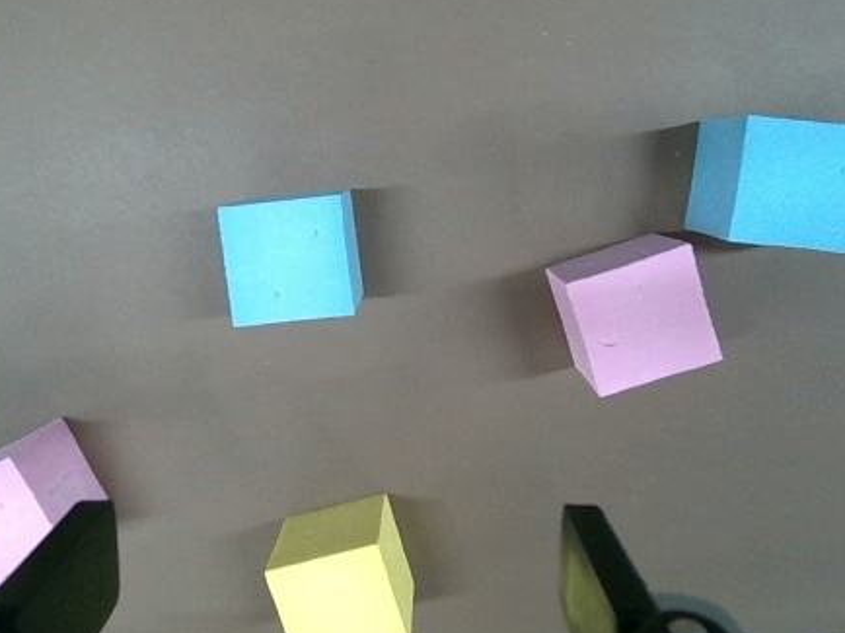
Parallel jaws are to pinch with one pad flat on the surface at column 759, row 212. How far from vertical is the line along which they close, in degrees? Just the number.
2
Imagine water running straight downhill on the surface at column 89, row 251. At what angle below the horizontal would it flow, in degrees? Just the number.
0
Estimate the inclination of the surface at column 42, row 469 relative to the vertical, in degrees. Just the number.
1
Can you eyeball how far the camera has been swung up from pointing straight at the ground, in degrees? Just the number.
12
